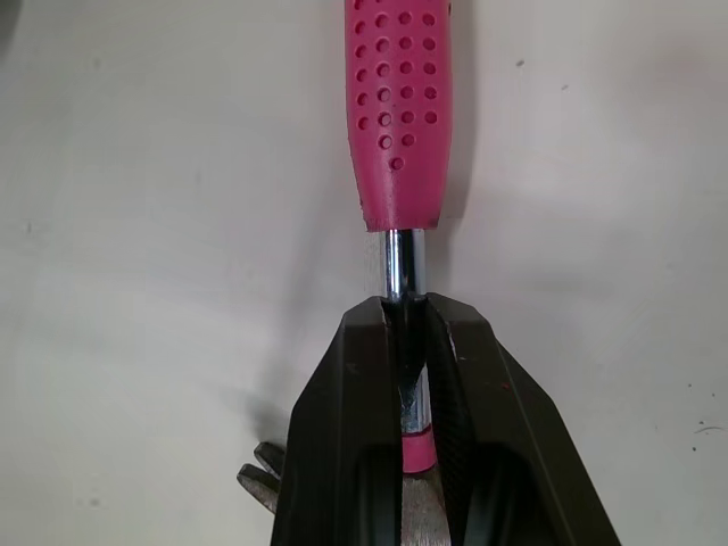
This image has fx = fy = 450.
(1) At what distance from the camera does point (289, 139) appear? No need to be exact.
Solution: ~10 centimeters
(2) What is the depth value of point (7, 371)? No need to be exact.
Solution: ~11 centimeters
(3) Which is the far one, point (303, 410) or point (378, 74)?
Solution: Point (378, 74)
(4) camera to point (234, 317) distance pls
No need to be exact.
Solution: ~11 centimeters
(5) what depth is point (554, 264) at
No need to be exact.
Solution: ~10 centimeters
